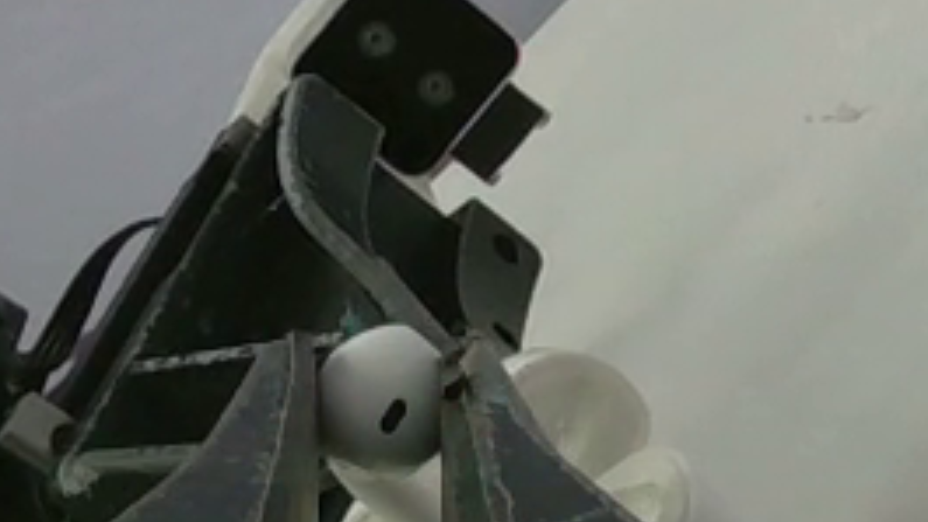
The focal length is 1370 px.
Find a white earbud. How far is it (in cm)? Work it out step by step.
Location: (383, 373)
Edge pixels: (379, 327), (379, 471)
Span in pixels = 471 - 327 = 144 px
Actual span ≈ 1.5 cm
Depth = focal length · actual span / span in pixels = 1370 · 1.5 / 144 = 14.3 cm
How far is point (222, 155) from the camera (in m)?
0.281
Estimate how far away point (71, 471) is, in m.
0.221
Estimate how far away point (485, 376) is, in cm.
13.1
